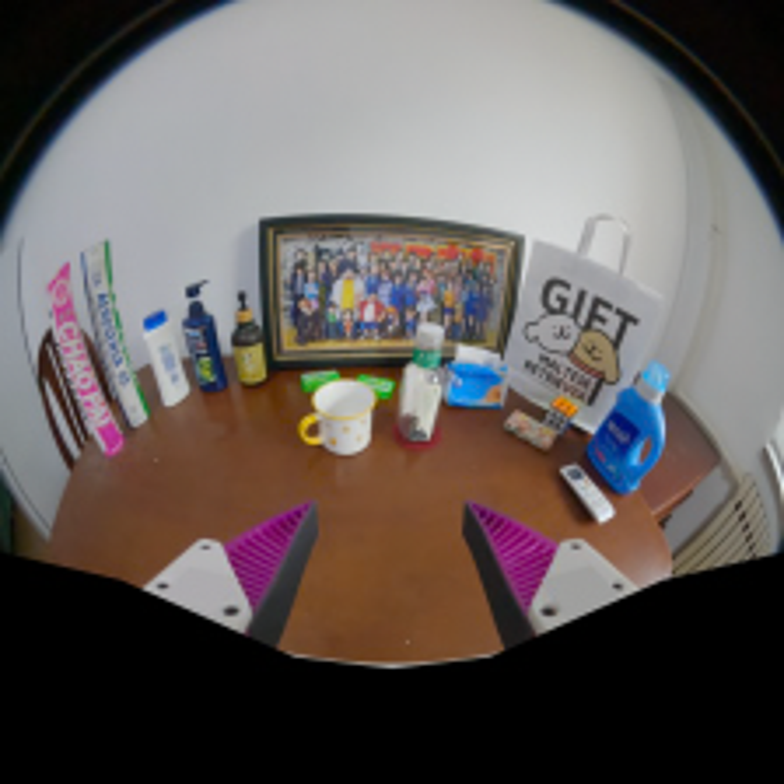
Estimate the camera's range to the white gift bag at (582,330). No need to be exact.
51 centimeters or so.
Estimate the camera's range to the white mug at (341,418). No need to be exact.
43 centimeters or so.
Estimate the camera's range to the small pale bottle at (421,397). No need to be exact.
46 centimeters or so.
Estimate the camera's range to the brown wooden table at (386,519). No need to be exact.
40 centimeters or so.
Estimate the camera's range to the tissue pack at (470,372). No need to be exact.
59 centimeters or so.
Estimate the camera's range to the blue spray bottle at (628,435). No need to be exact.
41 centimeters or so.
